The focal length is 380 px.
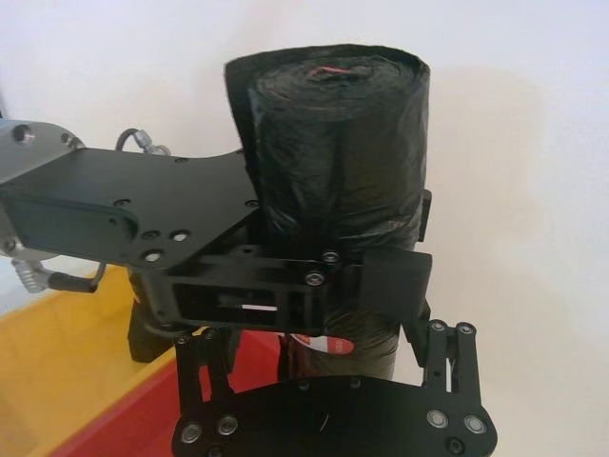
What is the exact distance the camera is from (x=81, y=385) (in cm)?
40.1

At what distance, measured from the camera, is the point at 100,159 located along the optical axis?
15.7 centimetres

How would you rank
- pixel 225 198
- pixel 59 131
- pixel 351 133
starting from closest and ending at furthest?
pixel 351 133, pixel 225 198, pixel 59 131

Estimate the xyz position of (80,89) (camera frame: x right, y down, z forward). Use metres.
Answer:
(-0.280, -0.172, 0.459)

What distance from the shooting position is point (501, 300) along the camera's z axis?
241mm

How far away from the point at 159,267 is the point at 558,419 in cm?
28.6

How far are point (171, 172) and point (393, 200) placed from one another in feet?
0.294

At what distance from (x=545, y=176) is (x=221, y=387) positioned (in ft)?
0.636

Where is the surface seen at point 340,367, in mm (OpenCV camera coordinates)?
(13, 52, 139)

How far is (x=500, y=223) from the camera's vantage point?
22.3cm

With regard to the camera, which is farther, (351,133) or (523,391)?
(523,391)

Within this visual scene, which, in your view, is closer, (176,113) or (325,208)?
(325,208)

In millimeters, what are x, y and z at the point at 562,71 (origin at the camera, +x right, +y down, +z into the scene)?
(124, -76, 179)

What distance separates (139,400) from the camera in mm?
323

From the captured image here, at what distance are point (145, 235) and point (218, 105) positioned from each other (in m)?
0.248

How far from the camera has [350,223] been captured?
0.328 ft

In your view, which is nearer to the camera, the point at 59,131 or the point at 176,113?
the point at 59,131

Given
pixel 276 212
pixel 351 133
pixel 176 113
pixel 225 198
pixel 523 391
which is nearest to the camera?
pixel 351 133

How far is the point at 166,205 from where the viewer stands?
12.4 cm

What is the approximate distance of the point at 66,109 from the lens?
1.635 feet

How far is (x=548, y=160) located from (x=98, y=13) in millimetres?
447

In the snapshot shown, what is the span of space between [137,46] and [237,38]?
5.39 inches

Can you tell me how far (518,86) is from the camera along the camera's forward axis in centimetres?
19.3
